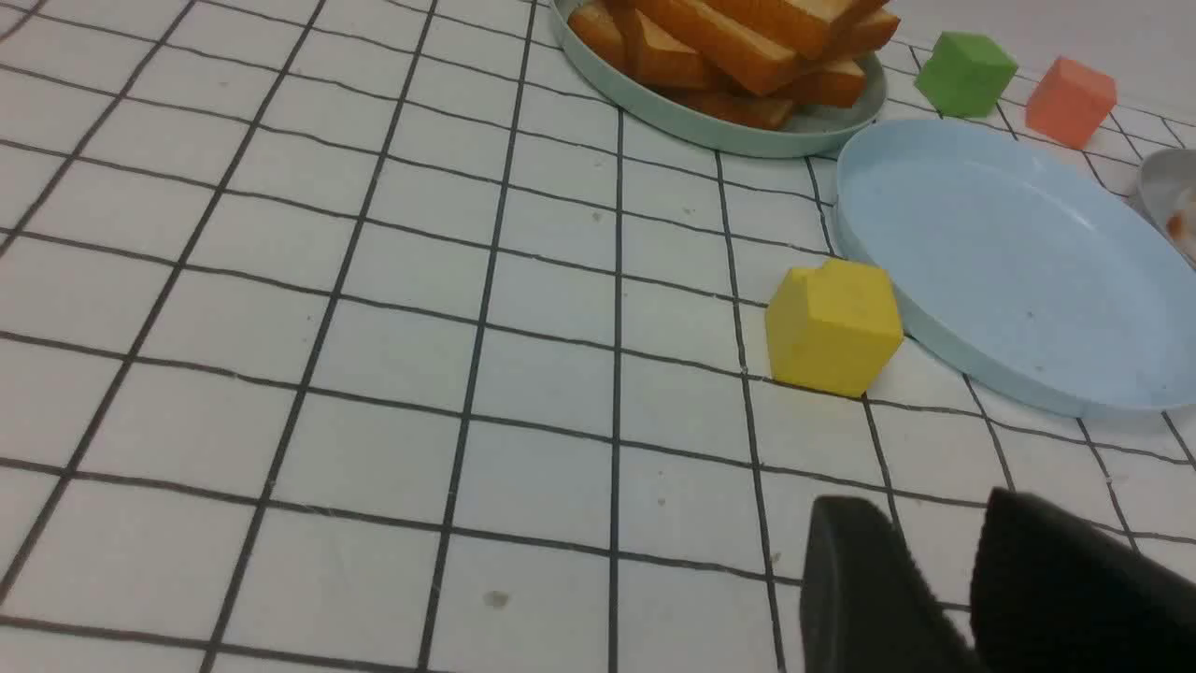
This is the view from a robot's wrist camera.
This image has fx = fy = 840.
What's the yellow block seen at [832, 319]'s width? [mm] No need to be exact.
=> 53
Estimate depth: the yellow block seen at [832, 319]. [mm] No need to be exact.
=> 288
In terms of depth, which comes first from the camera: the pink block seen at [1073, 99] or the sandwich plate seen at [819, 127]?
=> sandwich plate
